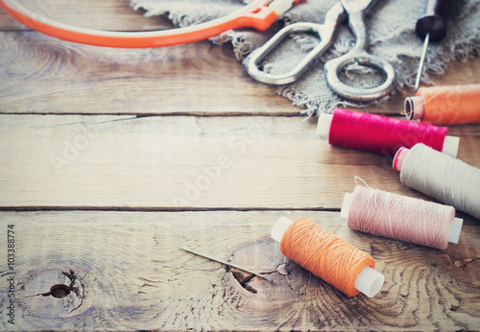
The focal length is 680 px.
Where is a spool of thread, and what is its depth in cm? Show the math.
Location: (382, 132)
Edge pixels: (317, 126), (458, 142)
Size in pixels = √((458 - 317)² + (142 - 126)²) = 142 px
True size ≈ 7.7 cm
Depth = focal length · true size / size in pixels = 680 · 7.7 / 142 = 36.9 cm
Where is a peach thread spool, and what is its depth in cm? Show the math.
Location: (400, 217)
Edge pixels: (342, 203), (460, 230)
Size in pixels = √((460 - 342)² + (230 - 203)²) = 121 px
True size ≈ 5.9 cm
Depth = focal length · true size / size in pixels = 680 · 5.9 / 121 = 33.2 cm
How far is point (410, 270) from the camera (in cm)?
32.7
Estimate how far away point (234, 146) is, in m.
0.38
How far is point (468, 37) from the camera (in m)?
0.43
